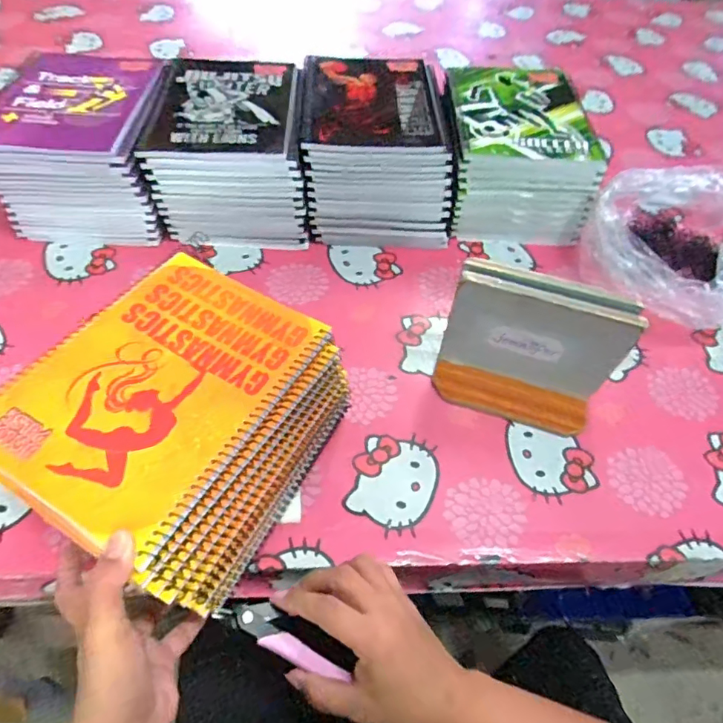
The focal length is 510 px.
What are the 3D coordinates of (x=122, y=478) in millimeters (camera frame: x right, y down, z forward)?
(-144, 71, 308)

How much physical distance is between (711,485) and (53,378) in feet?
1.752

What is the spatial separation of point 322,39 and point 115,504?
953mm

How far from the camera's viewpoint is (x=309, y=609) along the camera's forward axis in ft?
1.094

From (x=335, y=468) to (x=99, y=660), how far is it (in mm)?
218

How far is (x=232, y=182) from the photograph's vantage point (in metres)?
0.539

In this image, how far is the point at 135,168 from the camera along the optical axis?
0.522 metres

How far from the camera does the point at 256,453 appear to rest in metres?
0.338

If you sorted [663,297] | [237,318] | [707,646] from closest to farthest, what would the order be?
1. [237,318]
2. [663,297]
3. [707,646]

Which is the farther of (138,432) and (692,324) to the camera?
(692,324)

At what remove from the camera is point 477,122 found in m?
0.560

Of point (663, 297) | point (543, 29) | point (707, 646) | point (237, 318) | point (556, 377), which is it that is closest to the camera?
point (237, 318)

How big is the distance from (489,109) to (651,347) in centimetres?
31.7

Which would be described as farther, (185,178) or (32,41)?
(32,41)

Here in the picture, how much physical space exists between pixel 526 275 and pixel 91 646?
386mm

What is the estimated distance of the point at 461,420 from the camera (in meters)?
0.470

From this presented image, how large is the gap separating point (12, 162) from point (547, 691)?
0.930m

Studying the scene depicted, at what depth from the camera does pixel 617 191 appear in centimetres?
54.2

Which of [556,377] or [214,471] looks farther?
[556,377]

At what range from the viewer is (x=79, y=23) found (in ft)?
3.064

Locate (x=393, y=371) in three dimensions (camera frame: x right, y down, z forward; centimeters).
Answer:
(3.1, 1.0, 50.1)

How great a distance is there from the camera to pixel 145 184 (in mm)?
533

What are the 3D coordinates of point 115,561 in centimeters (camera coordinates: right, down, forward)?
(-13.3, 10.9, 27.6)
